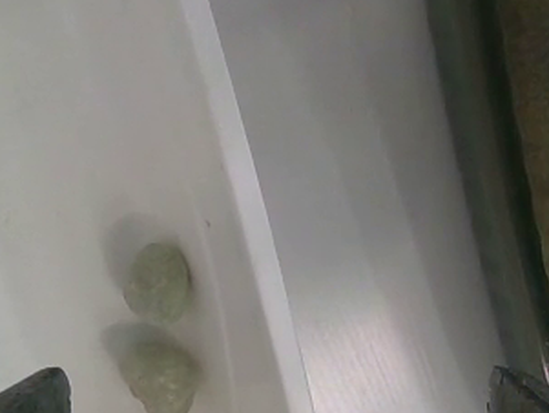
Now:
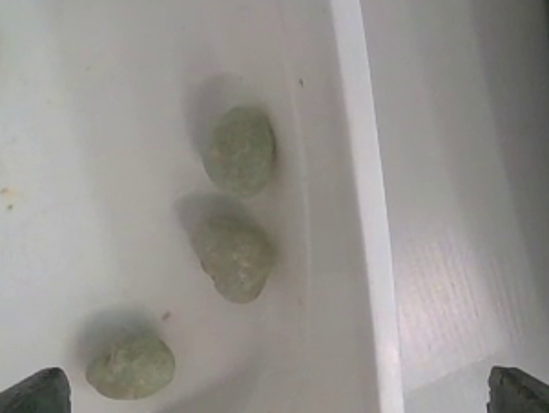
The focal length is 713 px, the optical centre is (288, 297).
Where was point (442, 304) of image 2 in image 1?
[360, 397]
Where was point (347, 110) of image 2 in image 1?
[251, 253]
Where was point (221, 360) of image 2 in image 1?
out of view
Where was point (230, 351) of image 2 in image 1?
out of view
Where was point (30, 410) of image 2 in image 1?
on the gripper
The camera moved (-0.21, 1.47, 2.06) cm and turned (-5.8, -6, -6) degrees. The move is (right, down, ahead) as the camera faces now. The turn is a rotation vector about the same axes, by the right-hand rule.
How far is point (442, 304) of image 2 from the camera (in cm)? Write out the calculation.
In image 1: (360, 397)
Lens distortion: small
Corrected for the turn = (360, 397) rotated by (5.8, 6, 6) degrees = (428, 336)
Disparity in y = 336 - 304 = 32 px
Pixels from centre = 336 - 297 = 39 px
Depth = (focal length * move down - pixels from centre * move ahead) / disparity = (713 * 1.47 - 39 * 2.06) / 32 = (1048.11 - 80.34) / 32 = 967.77 / 32 = 30.2 cm
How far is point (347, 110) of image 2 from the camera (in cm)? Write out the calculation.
In image 1: (251, 253)
Lens distortion: small
Corrected for the turn = (251, 253) rotated by (5.8, 6, 6) degrees = (334, 180)
Disparity in y = 180 - 110 = 70 px
Pixels from centre = 180 - 297 = -117 px
Depth = (focal length * move down - pixels from centre * move ahead) / disparity = (713 * 1.47 - (-117) * 2.06) / 70 = (1048.11 - (-241.02)) / 70 = 1289.13 / 70 = 18.4 cm
